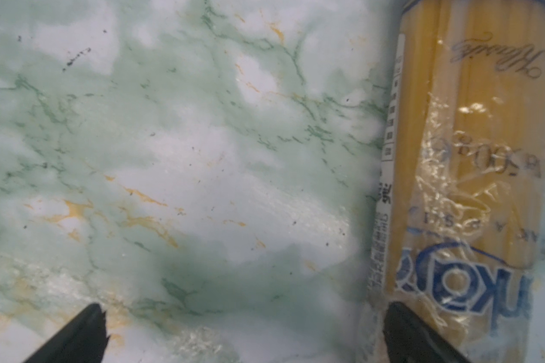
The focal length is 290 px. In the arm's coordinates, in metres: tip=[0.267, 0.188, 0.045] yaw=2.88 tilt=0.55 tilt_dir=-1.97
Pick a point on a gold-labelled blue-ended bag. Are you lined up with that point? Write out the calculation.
Gold-labelled blue-ended bag: pixel (479, 127)
Spot straight below the gripper: (232, 281)
Gap right in the picture ≈ 0.088 m
Gap up in the picture ≈ 0.060 m
Picture right, in the arm's axes = (cos(yaw), sin(yaw)) = (cos(2.88), sin(2.88)) = (-0.966, 0.259)
Picture up, in the arm's axes = (-sin(yaw), cos(yaw)) = (-0.259, -0.966)
Move = gap right · picture right + gap up · picture up = 0.088 · (-0.966, 0.259) + 0.060 · (-0.259, -0.966) = (-0.101, -0.035) m
New position = tip + move = (0.267, 0.188) + (-0.101, -0.035) = (0.166, 0.153) m
Distance to move = √((-0.101)² + (-0.035)²) = 0.107 m
Lined up (within 0.02 m)? 0.107 ≥ 0.02, so no
